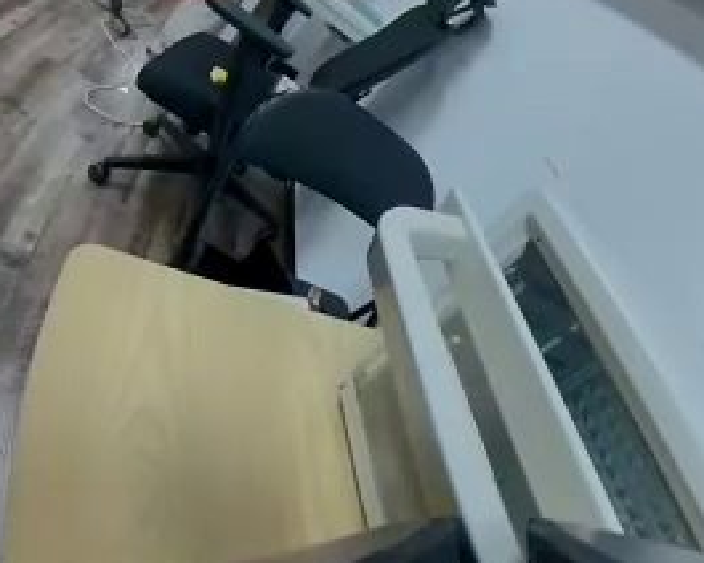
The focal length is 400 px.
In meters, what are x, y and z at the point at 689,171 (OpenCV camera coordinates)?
(0.507, -0.193, 0.475)

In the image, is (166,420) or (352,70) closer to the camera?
(166,420)

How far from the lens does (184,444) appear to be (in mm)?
290

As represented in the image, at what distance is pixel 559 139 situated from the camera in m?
0.717

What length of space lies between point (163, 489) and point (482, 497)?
0.789 ft

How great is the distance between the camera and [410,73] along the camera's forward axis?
1.332 m

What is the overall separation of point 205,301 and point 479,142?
2.499 ft

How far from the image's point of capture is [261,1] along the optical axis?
1.414m

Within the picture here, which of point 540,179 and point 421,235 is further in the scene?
point 540,179

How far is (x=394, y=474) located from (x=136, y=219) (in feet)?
4.149

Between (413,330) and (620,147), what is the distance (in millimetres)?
689

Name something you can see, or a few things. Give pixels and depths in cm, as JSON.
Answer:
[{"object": "handle bar", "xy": [429, 346], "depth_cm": 13.5}]

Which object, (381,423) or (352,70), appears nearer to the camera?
(381,423)

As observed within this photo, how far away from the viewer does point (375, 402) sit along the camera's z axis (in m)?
0.338

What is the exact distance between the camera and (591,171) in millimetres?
629

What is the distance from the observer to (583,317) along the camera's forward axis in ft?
0.645

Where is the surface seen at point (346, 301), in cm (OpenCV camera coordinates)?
(-1.6, 5.5, 116.0)

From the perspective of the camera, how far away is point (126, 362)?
306 millimetres
